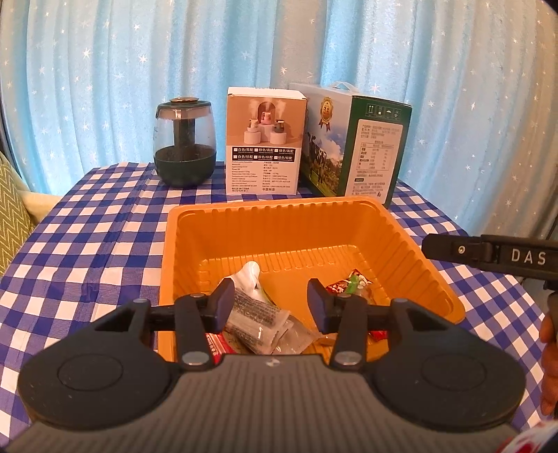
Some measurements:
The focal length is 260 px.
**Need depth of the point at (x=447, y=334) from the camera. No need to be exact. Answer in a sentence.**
The range from the camera to the point at (x=447, y=334) is 6 centimetres.

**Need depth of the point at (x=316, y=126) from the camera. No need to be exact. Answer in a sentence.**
The range from the camera to the point at (x=316, y=126) is 45 centimetres.

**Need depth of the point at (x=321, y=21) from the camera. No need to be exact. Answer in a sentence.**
The range from the camera to the point at (x=321, y=21) is 48 centimetres.

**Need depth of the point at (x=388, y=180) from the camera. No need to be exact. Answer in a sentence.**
The range from the camera to the point at (x=388, y=180) is 43 centimetres.

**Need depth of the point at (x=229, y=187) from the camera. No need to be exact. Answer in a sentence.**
The range from the camera to the point at (x=229, y=187) is 47 centimetres.

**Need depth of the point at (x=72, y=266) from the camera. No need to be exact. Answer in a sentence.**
The range from the camera to the point at (x=72, y=266) is 27 centimetres.

